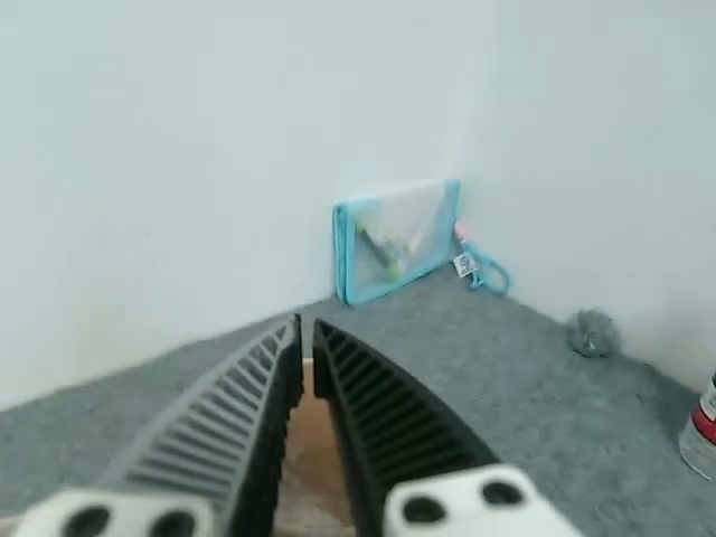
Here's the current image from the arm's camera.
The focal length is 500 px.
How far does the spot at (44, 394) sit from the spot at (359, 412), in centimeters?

Just about 42.6 cm.

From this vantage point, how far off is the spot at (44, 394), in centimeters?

Approximately 42.4 cm.

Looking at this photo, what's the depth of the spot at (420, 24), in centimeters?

It's about 55.2 cm away.

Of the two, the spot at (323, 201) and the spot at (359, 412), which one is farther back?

Probably the spot at (323, 201).

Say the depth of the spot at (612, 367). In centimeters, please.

Close to 57.2 cm.

